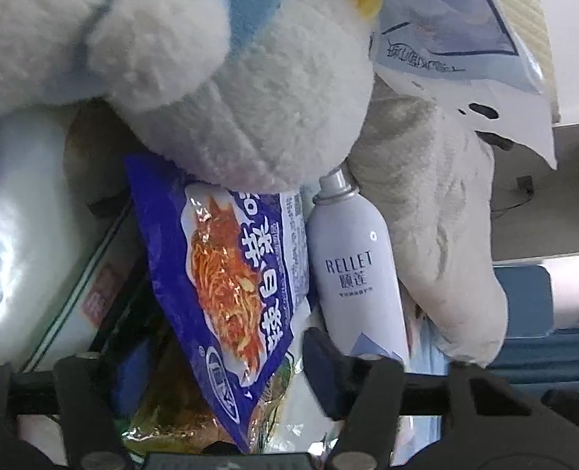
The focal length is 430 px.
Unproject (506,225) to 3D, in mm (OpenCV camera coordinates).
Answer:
(1107, -49, 1959)

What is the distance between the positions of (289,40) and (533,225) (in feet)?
7.065

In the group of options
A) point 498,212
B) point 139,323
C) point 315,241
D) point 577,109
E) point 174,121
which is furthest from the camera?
point 498,212

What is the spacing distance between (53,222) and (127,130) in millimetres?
51

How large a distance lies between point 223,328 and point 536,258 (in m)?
2.016

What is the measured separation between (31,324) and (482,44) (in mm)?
193

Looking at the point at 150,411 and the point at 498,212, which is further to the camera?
the point at 498,212

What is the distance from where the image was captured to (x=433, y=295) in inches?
17.98

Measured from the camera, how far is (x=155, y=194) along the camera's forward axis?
0.133 metres

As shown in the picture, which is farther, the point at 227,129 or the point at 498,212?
the point at 498,212

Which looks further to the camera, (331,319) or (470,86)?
(331,319)

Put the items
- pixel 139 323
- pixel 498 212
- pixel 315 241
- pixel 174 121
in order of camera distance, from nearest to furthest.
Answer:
pixel 174 121 < pixel 139 323 < pixel 315 241 < pixel 498 212

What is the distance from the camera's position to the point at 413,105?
31.2cm

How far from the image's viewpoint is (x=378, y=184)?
1.179 ft

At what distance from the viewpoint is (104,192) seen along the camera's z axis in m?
0.148

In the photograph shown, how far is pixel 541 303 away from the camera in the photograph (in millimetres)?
1644

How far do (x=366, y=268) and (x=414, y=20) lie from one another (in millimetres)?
152

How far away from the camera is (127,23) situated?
2.38 inches

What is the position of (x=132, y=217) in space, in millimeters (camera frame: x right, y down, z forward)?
(-59, -7, 154)

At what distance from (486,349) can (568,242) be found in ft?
4.710

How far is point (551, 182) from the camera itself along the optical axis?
191.6 centimetres

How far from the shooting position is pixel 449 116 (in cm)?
48.7

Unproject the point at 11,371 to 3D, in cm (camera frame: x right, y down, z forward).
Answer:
(-6.4, 3.3, 8.1)
